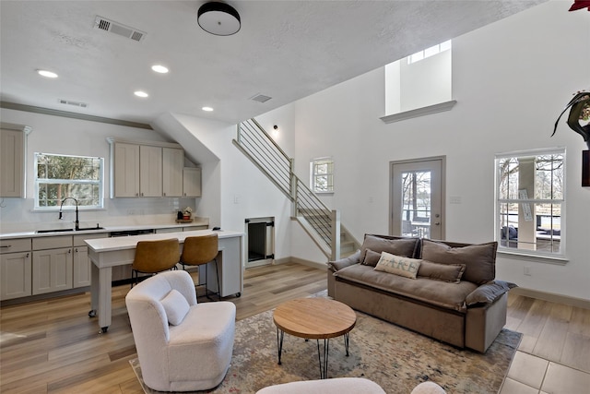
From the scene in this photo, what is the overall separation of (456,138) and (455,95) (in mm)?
707

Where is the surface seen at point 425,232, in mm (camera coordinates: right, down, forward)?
(2305, 635, 4961)

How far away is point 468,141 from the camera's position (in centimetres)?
444

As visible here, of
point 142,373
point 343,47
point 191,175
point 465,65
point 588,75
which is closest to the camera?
point 142,373

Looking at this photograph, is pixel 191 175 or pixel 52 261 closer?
pixel 52 261

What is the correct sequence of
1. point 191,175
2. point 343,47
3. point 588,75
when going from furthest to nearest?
point 191,175 → point 588,75 → point 343,47

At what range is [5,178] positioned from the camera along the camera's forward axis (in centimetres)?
384

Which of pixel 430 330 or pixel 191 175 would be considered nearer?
pixel 430 330

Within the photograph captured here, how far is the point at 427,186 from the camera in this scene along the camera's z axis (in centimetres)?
495

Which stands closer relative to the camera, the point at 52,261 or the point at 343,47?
the point at 343,47

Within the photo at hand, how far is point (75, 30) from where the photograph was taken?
2.30 m

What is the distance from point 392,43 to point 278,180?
4067 millimetres

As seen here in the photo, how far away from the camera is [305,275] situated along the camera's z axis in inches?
202

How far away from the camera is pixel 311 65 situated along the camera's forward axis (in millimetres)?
2900

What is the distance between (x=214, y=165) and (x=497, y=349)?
15.5 feet

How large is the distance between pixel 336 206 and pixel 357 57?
12.4 ft

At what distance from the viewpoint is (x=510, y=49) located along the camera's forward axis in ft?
13.3

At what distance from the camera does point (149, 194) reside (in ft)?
16.5

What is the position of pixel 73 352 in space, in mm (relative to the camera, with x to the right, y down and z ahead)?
(-2051, 1433, 2598)

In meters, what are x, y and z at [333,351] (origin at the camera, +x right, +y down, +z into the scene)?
(0.35, 1.42, 2.59)

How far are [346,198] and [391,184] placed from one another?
40.9 inches

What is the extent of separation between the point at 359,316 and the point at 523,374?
1.50m

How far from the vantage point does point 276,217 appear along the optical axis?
5.96m
